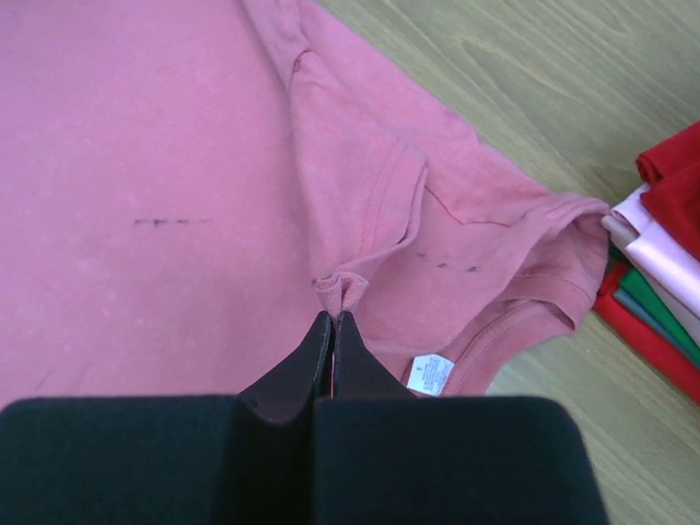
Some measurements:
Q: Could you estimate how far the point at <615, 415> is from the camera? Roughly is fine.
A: 28 cm
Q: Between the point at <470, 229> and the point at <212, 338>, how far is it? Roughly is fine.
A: 19 cm
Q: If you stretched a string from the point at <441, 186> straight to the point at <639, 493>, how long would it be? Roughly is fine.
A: 24 cm
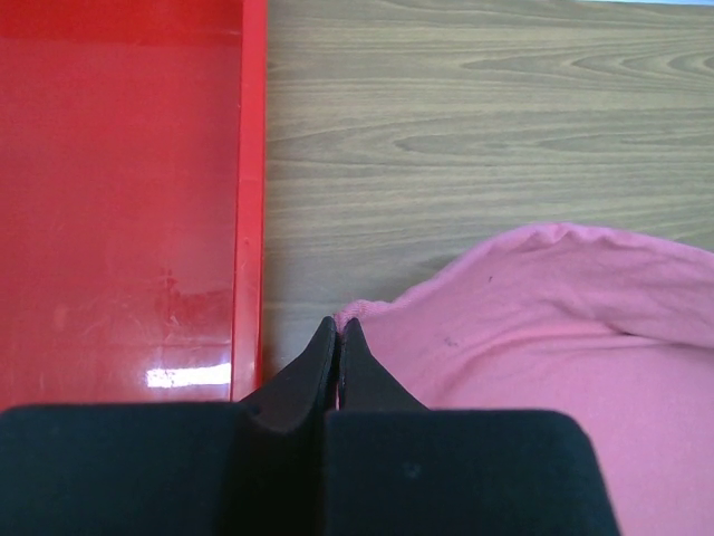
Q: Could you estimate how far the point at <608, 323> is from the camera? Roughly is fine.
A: 30 cm
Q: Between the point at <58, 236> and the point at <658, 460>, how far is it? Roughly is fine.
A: 42 cm
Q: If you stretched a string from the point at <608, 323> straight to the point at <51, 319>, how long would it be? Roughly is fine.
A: 36 cm
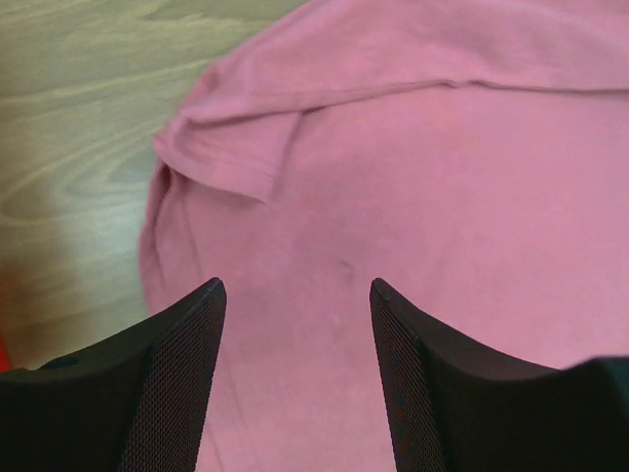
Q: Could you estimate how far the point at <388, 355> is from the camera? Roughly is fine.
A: 11 cm
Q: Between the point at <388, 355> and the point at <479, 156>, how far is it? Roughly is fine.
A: 18 cm
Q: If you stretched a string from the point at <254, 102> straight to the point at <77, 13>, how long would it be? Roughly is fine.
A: 10 cm
